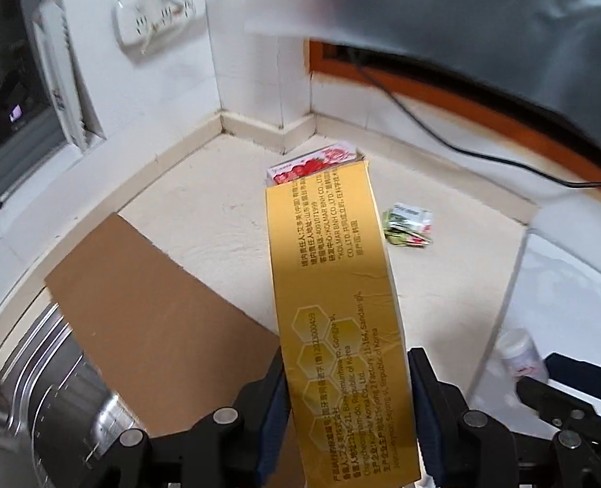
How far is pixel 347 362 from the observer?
96mm

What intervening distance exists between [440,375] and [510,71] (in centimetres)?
31.4

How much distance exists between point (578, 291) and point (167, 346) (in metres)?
0.513

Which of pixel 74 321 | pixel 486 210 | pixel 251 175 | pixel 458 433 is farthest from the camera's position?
pixel 251 175

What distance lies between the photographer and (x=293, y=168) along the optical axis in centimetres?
42.3

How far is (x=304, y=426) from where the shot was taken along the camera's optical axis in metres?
0.093

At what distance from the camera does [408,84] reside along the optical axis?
37.7 centimetres

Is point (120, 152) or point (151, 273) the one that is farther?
point (120, 152)

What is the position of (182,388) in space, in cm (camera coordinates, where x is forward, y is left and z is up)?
(27.6, 11.8, -13.5)

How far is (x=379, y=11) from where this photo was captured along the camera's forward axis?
0.264 m

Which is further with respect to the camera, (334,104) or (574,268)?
(334,104)

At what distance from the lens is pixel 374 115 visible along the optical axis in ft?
1.487

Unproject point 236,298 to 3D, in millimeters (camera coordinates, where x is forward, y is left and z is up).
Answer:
(343, 70, -58)

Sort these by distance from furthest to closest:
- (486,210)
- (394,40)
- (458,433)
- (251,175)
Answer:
(251,175)
(486,210)
(394,40)
(458,433)

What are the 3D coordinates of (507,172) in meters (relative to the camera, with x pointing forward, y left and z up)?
(0.364, -0.273, 0.104)

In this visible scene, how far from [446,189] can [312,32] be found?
0.290 meters

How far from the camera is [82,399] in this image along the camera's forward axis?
1.060 feet

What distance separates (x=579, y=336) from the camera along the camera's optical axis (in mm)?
273

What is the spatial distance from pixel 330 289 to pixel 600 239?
1.474ft

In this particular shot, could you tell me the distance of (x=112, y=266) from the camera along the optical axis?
379 millimetres

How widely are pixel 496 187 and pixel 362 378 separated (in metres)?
0.410

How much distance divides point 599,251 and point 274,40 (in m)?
0.549
